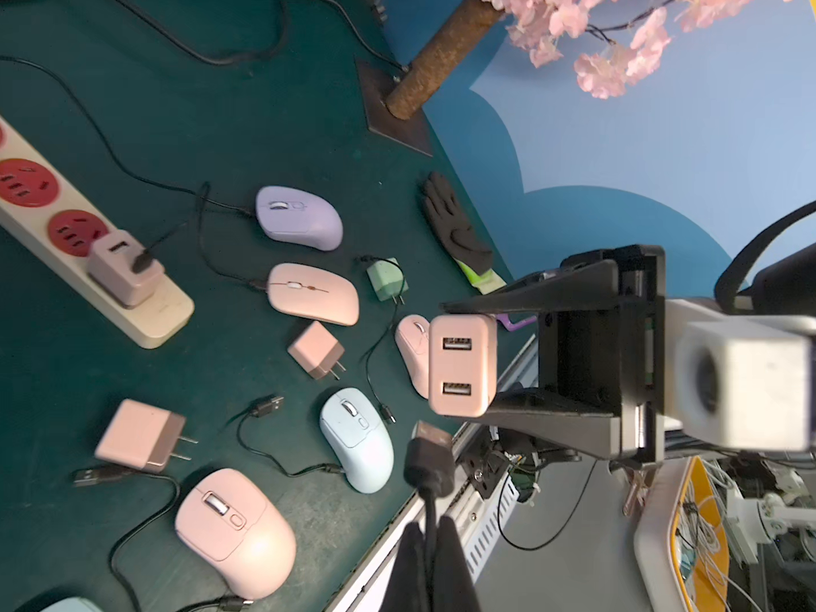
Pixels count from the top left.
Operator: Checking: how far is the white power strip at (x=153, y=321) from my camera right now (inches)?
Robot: The camera is 12.2 in from the white power strip at (x=153, y=321).
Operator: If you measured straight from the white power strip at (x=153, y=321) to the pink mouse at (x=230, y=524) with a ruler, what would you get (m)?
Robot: I'd say 0.162 m.
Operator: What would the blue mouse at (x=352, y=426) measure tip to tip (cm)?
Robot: My estimate is 10.4 cm.
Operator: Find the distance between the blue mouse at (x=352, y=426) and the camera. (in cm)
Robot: Around 39.6 cm.
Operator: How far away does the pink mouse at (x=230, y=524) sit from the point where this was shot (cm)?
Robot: The pink mouse at (x=230, y=524) sits about 30.0 cm away.
